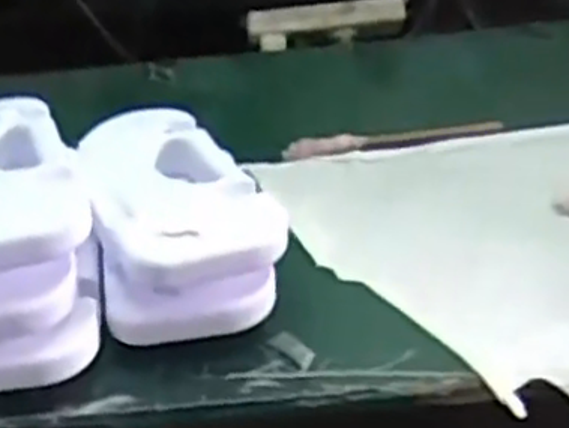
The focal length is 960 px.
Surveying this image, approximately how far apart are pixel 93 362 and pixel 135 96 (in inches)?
20.53

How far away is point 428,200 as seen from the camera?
82.7cm

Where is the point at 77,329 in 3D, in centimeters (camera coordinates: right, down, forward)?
(-13.5, 7.6, 61.9)

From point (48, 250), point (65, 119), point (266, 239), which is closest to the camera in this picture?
point (48, 250)

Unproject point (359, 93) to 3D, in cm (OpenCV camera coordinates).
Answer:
(8.4, -13.7, 111.9)

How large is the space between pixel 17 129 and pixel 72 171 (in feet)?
0.289

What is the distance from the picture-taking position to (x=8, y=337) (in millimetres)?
594

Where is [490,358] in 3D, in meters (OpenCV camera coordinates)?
(0.133, 0.094, 0.647)

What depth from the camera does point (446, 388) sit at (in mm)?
624

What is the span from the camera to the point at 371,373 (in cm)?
63.4

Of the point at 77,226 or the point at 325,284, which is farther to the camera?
the point at 325,284

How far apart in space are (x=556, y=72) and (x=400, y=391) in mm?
587

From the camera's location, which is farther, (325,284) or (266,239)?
(325,284)

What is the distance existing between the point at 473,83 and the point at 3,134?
1.891 feet

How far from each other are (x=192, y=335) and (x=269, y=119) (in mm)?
505

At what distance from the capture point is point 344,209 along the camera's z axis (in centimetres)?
82.3

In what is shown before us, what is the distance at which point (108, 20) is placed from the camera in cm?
116.5

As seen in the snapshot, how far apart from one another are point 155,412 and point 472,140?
41.8 centimetres

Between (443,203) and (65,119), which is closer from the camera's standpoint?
(443,203)

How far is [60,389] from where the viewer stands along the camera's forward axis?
0.622 m

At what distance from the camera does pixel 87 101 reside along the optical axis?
1090 millimetres

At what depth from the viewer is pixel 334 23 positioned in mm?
1184

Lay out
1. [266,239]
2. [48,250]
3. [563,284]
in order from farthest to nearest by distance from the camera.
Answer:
[563,284], [266,239], [48,250]
